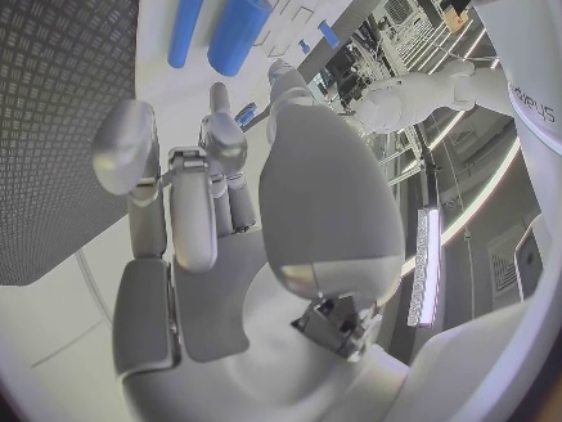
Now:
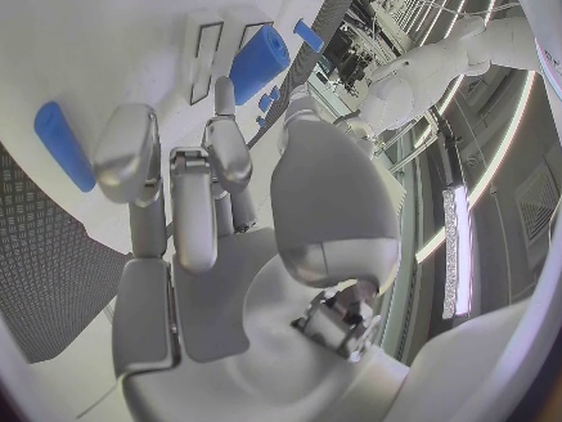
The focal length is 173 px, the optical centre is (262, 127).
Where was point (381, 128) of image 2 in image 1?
[370, 128]
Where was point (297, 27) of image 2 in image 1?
[321, 25]
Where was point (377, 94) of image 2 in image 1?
[370, 99]
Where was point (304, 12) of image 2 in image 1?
[327, 15]
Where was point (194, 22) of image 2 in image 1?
out of view
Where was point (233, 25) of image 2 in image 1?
[292, 2]
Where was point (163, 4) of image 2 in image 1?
out of view
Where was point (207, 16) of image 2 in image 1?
out of view
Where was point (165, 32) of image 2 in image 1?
out of view
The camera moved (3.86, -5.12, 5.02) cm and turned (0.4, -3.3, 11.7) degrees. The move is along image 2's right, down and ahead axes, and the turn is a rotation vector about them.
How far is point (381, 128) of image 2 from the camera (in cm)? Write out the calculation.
In image 1: (370, 128)
Lens distortion: too large to triangulate
Depth by eye ~ 30.6 cm
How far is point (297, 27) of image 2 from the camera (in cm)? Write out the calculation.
In image 1: (321, 25)
Lens distortion: too large to triangulate
Depth by eye ~ 21.6 cm
